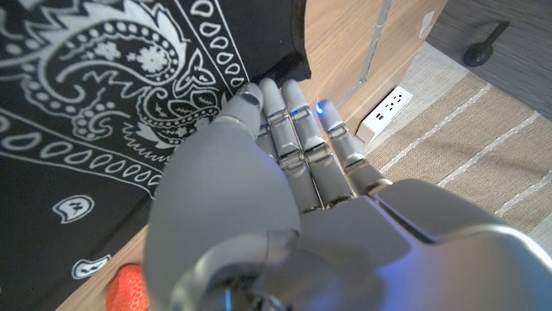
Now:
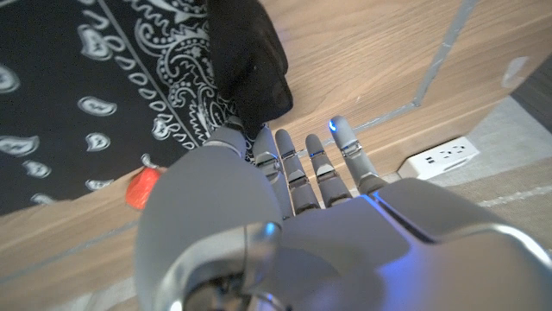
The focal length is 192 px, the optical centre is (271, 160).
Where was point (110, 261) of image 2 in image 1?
out of view
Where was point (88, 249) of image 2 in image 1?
out of view
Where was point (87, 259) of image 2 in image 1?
out of view
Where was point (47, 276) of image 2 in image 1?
out of view
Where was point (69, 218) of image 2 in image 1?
out of view
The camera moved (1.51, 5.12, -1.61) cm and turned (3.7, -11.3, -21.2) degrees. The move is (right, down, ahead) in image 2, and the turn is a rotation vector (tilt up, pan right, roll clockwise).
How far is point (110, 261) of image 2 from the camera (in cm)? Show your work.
Match in image 1: out of view, so can't triangulate
Estimated depth ≈ 42.2 cm
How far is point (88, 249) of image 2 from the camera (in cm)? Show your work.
Match in image 1: out of view, so can't triangulate
Estimated depth ≈ 34.7 cm
